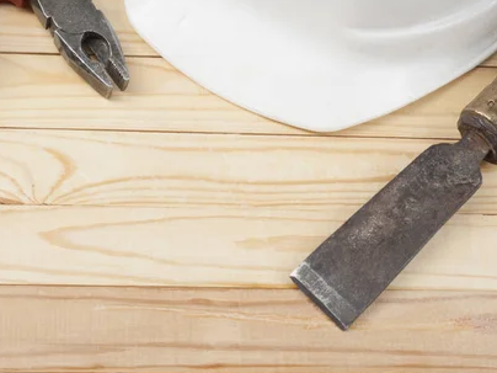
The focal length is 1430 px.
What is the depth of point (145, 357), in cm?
68.9
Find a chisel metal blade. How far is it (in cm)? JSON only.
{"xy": [390, 229], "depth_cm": 72.5}
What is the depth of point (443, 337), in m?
0.716
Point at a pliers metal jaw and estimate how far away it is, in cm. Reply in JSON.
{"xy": [79, 30], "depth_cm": 76.7}
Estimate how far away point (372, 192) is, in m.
0.761
